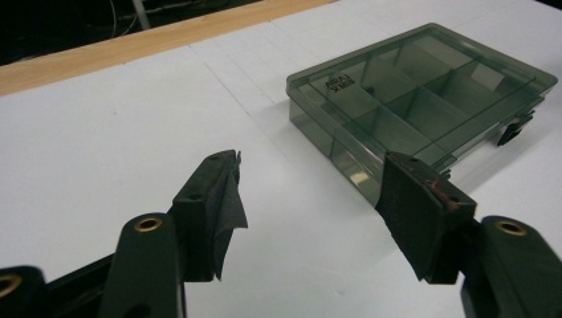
From the lens, the box at (424, 105) is about 25.4 cm away.
When the spot at (375, 284) and the spot at (276, 110) are compared by camera distance, the farther is the spot at (276, 110).
Of the two, the spot at (383, 305) and the spot at (427, 192), the one nearest the camera is the spot at (427, 192).
In camera coordinates, the spot at (489, 66) has a depth of 27.4 cm.
In the depth comparison of the spot at (74, 40) and the spot at (24, 217), the closer one is the spot at (24, 217).
The distance separating the spot at (24, 217) and the box at (424, 105) is roughly 33.0 cm.
From the spot at (489, 66) to the spot at (74, 40) it is 182.4 cm.
